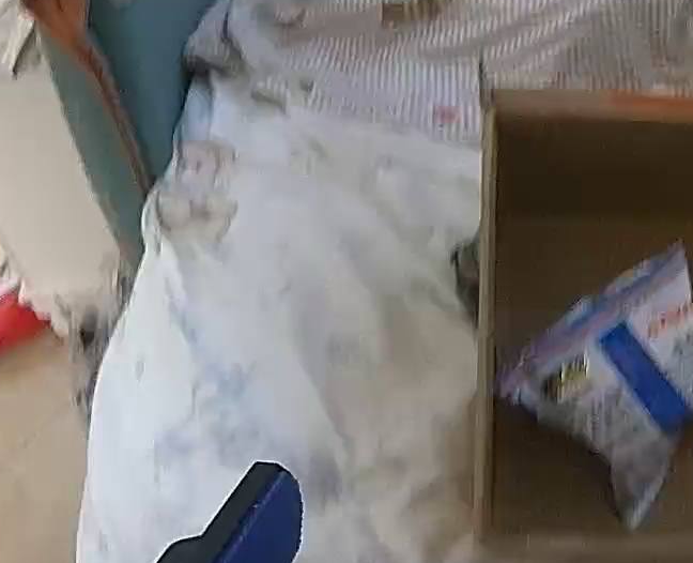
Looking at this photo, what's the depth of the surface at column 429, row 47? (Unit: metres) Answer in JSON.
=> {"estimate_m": 0.613}
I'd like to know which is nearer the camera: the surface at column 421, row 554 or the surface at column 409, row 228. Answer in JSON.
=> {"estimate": "surface at column 421, row 554"}
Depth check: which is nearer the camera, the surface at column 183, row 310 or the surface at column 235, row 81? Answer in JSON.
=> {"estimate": "surface at column 183, row 310"}
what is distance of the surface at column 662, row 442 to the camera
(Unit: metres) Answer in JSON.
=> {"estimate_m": 0.261}
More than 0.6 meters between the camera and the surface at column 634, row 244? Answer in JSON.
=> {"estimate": false}
